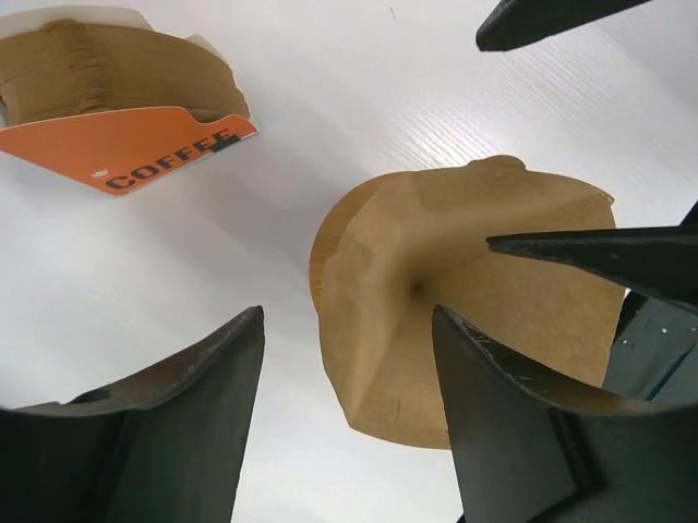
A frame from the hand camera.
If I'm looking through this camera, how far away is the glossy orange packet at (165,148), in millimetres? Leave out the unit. 297
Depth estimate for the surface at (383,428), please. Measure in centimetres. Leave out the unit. 15.8
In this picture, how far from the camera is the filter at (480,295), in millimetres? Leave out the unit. 194
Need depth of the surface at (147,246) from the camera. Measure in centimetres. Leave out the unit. 34.8
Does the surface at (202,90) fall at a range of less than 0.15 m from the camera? No.
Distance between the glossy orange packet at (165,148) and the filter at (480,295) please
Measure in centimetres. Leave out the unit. 23.6
